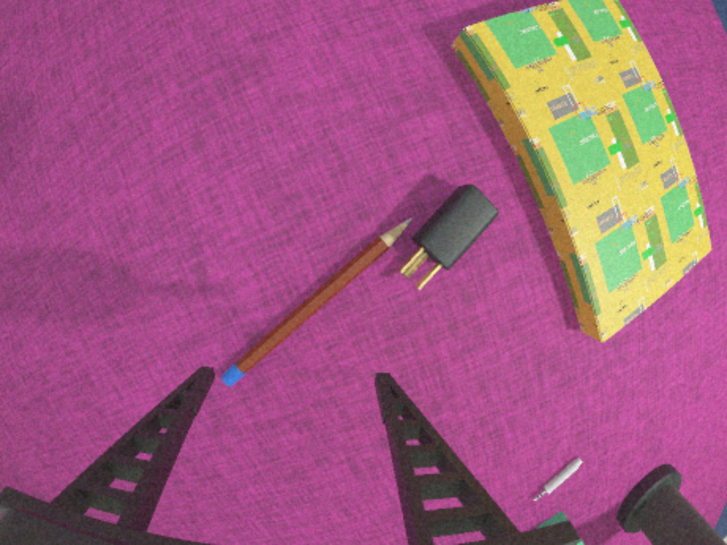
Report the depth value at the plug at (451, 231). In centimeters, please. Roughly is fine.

18 centimeters or so.

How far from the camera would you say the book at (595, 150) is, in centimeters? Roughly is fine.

Estimated at 17 centimeters.

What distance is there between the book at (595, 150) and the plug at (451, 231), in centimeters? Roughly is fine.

Somewhere around 11 centimeters.

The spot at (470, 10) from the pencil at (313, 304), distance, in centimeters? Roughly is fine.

Somewhere around 21 centimeters.

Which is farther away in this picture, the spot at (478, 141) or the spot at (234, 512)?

The spot at (234, 512) is further away.

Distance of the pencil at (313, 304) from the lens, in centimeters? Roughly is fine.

I'd estimate 19 centimeters.

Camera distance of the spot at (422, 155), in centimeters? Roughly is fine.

Maybe 19 centimeters.

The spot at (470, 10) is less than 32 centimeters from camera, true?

Yes.

